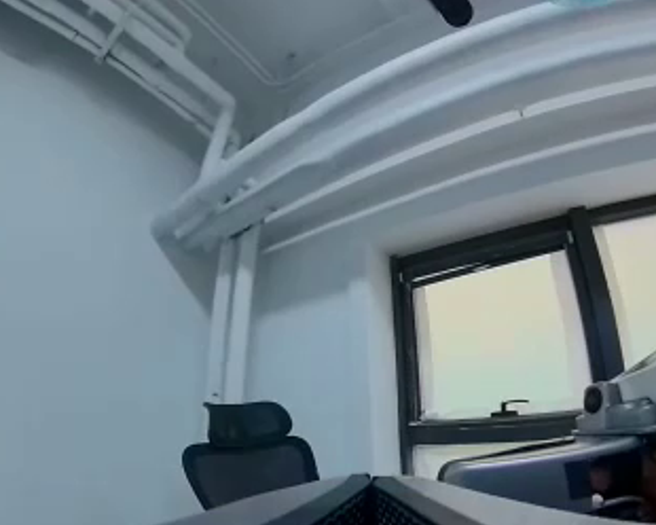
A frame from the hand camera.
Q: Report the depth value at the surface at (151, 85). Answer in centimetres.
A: 173.1
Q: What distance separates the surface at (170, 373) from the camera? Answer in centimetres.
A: 166.2
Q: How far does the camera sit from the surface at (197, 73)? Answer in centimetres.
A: 174.7
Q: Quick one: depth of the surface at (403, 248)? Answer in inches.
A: 63.3
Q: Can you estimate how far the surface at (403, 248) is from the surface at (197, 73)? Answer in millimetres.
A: 1532
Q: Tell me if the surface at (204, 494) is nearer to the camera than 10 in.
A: No
